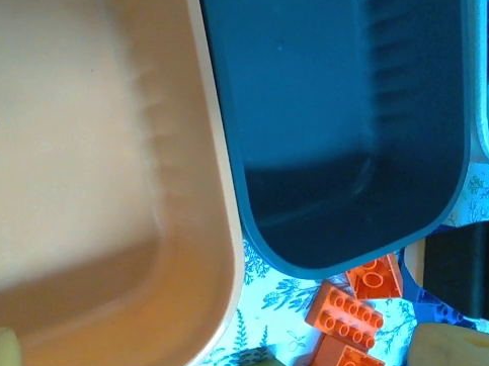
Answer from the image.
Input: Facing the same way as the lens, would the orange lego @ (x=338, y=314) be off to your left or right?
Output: Right.
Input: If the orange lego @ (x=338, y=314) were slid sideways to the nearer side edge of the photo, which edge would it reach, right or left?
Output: Right.
